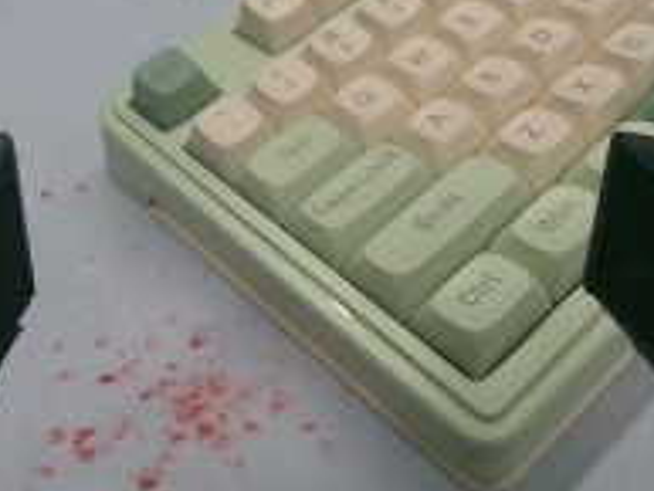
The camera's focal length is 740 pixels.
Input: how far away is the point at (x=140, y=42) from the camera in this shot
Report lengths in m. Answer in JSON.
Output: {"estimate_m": 0.272}
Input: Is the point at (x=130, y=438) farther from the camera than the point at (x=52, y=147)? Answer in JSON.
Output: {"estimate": false}
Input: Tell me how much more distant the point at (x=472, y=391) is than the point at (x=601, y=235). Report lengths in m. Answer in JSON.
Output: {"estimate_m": 0.033}
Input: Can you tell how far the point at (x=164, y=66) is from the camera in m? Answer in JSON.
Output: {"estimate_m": 0.191}
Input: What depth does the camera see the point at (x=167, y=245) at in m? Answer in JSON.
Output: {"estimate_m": 0.204}
